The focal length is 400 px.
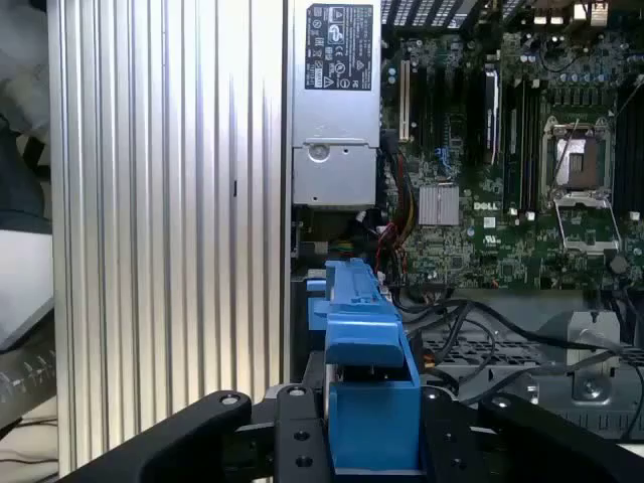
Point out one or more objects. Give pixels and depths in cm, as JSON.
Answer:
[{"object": "blue carrier", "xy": [362, 341], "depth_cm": 10.7}]

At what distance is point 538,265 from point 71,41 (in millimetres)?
599

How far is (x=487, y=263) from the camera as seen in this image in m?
0.448

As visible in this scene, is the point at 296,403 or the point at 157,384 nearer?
the point at 296,403

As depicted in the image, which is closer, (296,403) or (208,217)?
(296,403)

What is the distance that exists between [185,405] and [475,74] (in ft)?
1.622

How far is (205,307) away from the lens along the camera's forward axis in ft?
1.560

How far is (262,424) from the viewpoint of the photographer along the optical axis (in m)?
0.108

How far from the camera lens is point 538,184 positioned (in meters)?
0.437

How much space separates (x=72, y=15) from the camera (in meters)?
0.461

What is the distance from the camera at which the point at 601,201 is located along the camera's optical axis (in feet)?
1.432

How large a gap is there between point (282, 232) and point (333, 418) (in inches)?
8.11

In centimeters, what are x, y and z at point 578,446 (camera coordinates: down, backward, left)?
(4.7, -9.2, -6.0)

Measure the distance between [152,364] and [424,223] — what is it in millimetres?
361

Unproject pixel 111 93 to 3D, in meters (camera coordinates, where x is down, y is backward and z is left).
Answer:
(-0.180, -0.462, 0.246)

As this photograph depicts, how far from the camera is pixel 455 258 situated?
44.6cm

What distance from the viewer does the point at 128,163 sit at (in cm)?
46.5
